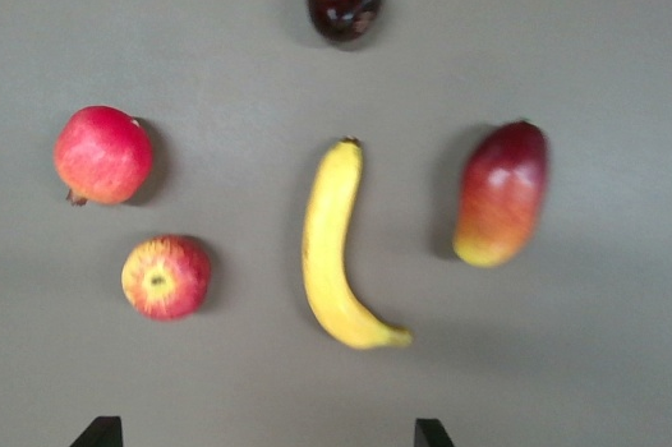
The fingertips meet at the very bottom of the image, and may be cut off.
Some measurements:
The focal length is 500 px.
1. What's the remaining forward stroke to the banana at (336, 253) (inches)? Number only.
10.3
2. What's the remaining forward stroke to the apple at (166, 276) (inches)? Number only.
9.6
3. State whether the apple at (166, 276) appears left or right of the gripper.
left
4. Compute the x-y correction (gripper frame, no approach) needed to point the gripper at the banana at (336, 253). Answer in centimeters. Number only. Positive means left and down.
[-4.2, -4.4]
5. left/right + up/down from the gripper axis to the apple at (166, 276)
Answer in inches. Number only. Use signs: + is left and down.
[3.9, -1.0]
